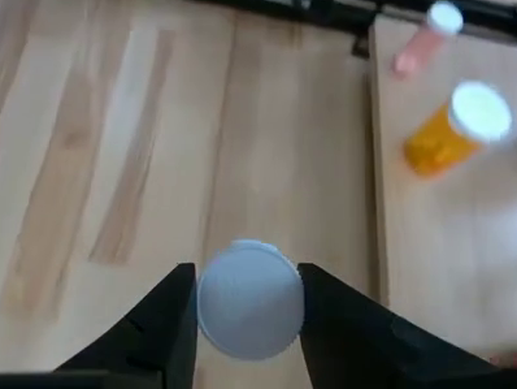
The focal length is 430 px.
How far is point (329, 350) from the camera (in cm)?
8.5
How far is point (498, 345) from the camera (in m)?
0.298
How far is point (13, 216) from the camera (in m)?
0.323
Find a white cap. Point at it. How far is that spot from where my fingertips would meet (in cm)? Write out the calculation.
Where the fingertips would meet: at (259, 288), depth ≈ 10.9 cm
White cap: at (250, 289), depth ≈ 9.9 cm
Ahead = object depth - fingertip depth = 9.9 - 10.9 = -1.0 cm
Right of the fingertips ≈ -0.3 cm
Down from the fingertips ≈ -0.1 cm
Total distance = √(ahead² + right² + down²) = √((-1.0)² + (-0.3)² + (-0.1)²) = 1.0 cm
